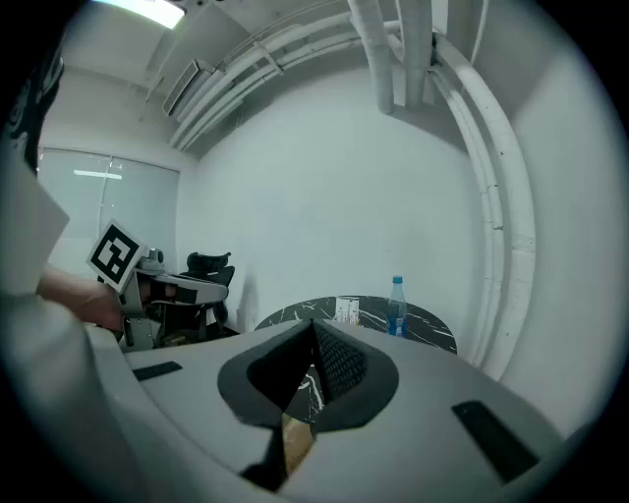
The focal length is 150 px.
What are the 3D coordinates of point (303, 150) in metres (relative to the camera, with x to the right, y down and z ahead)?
(-0.093, -0.809, 1.086)

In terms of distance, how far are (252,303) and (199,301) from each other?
1.408 m

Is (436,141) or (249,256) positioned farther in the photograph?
(249,256)

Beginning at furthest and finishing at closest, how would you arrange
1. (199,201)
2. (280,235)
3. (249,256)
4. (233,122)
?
(199,201) → (233,122) → (249,256) → (280,235)

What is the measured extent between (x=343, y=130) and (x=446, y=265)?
115.1 centimetres

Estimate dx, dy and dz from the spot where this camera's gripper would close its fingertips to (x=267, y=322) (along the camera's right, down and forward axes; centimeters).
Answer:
(-21.2, 29.2, 53.3)

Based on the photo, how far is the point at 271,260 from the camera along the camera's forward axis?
4.098 ft

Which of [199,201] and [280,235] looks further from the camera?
[199,201]

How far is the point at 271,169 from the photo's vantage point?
123.6cm

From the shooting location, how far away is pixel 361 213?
907 mm

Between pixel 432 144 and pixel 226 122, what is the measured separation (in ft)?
8.072

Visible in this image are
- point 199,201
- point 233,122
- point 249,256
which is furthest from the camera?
point 199,201

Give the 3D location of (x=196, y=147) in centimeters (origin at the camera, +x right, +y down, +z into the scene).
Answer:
(-203.9, -175.2, 185.2)

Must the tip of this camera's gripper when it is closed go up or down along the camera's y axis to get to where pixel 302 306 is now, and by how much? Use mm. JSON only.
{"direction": "down", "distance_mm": 277}

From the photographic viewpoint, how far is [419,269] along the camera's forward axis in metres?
0.759

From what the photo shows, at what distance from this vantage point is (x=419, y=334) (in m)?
0.429

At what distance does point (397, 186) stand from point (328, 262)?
2.183 ft

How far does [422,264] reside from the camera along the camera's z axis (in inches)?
29.55

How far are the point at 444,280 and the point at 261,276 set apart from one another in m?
1.384

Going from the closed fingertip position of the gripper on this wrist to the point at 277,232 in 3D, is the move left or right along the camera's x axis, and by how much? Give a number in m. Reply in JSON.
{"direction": "left", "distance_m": 0.300}

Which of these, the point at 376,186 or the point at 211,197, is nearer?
the point at 376,186

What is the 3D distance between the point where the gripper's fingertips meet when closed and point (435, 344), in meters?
0.537

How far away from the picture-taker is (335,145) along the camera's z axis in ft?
3.147

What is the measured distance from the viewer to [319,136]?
101.4 cm

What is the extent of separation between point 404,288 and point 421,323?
13.04 inches

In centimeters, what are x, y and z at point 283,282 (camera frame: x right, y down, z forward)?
(-25.6, 27.4, 119.7)

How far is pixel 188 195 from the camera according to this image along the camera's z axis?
6.745 ft
